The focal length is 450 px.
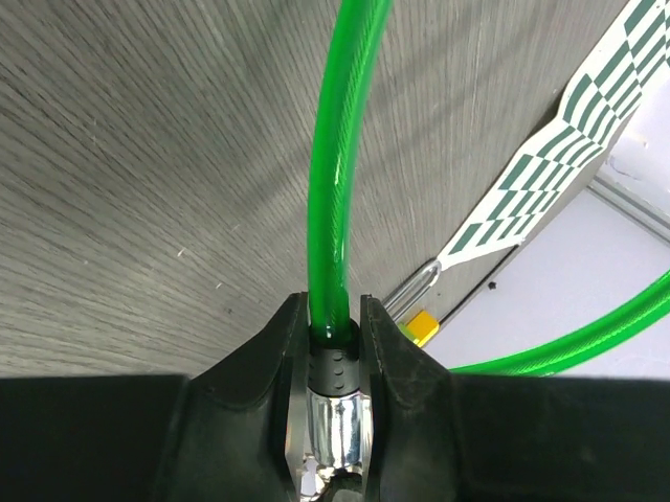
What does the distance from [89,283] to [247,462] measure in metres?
0.108

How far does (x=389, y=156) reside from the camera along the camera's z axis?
0.714 ft

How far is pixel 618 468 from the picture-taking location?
0.098ft

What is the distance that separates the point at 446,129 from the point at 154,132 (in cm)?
16.6

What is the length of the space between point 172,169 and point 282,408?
0.290ft

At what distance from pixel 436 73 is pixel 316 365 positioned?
0.447ft

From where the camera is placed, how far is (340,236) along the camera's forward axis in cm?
12.1

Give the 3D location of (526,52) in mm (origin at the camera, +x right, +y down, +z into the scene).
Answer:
(104, -108, 245)

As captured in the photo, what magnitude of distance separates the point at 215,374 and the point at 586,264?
834 mm

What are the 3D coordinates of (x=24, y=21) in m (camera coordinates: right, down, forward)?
(-0.058, -0.043, 0.083)

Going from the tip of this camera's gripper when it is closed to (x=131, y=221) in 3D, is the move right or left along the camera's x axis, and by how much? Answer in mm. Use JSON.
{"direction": "left", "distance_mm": 58}

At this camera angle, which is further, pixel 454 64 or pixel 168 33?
pixel 454 64

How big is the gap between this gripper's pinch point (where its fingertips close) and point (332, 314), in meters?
0.022

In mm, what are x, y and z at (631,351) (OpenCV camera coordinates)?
(478, 163, 718)

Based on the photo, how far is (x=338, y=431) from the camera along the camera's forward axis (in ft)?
0.503

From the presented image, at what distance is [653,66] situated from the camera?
48.7 centimetres

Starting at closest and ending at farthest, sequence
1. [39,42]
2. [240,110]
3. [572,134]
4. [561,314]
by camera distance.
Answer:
[39,42]
[240,110]
[572,134]
[561,314]

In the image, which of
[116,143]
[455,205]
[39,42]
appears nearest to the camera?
[39,42]

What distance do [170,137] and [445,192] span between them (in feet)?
0.726

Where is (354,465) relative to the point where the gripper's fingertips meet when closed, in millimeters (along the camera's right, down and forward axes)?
(9, 61, 16)

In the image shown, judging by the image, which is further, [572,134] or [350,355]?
[572,134]

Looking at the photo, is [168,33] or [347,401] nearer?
[168,33]

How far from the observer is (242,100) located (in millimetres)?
132

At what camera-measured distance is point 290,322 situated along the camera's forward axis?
114mm

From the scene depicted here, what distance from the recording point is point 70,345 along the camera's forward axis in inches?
5.97

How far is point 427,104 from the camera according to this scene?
209 millimetres

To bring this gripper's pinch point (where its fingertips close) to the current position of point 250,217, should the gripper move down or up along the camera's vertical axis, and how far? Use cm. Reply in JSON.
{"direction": "up", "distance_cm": 3.2}
